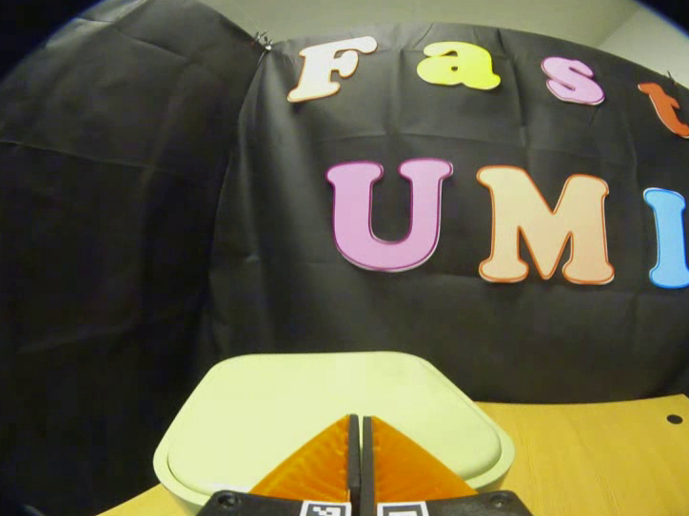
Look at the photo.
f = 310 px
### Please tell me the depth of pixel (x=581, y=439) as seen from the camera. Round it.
35 cm

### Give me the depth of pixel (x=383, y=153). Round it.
69 cm

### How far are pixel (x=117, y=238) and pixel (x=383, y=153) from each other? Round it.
64 cm

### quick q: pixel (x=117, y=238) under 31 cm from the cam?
no

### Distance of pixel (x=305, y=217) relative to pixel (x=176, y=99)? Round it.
50 cm

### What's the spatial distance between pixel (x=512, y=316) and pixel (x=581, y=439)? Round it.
36 cm

